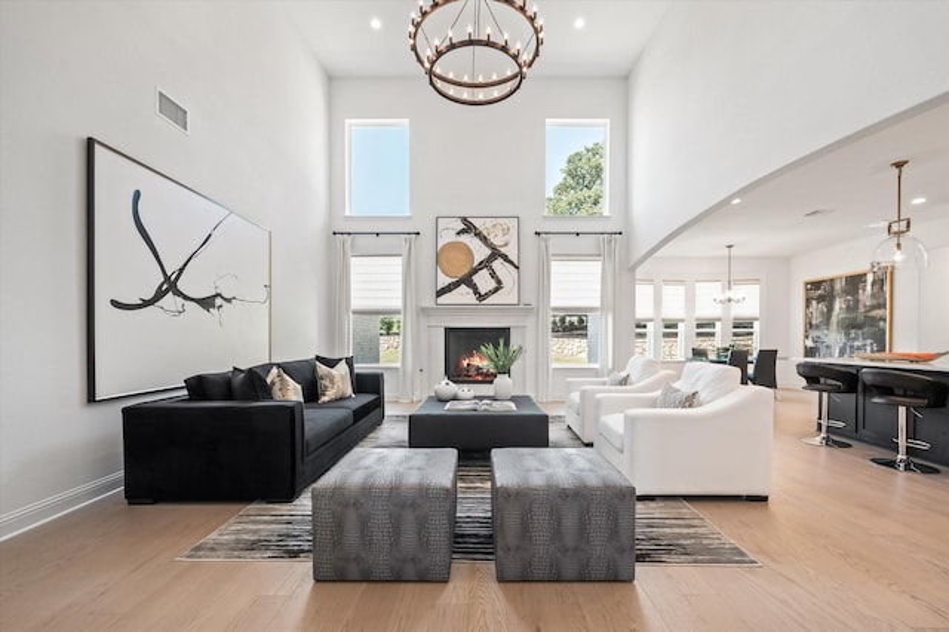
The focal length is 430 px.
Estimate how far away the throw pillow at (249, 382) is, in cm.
314.6
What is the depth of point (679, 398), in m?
3.23
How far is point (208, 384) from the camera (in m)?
3.06
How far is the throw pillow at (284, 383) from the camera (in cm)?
366.0
